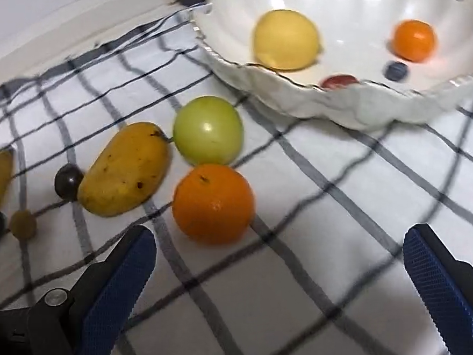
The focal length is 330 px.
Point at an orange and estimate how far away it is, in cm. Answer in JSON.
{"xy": [213, 204], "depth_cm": 17.0}
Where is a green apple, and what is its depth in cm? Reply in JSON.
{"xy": [208, 131], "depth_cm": 20.7}
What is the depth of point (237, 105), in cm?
28.3
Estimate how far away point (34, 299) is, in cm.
15.1
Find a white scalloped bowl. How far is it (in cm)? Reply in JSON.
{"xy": [382, 108], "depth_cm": 19.5}
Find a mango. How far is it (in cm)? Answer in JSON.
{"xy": [127, 169], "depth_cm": 19.3}
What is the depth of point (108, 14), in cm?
45.1
